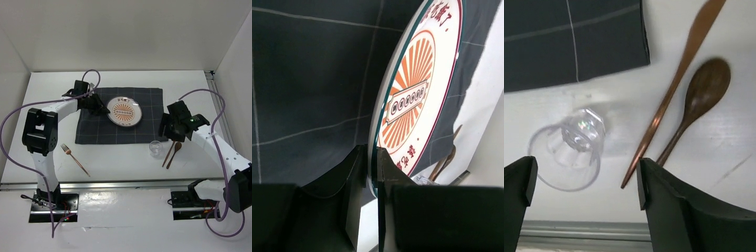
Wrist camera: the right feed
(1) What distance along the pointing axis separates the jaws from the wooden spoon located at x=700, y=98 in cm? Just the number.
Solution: 8.4
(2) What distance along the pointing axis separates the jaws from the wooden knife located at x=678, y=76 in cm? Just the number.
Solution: 10.3
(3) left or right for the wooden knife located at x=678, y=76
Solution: right
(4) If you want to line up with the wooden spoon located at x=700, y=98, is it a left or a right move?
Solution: right
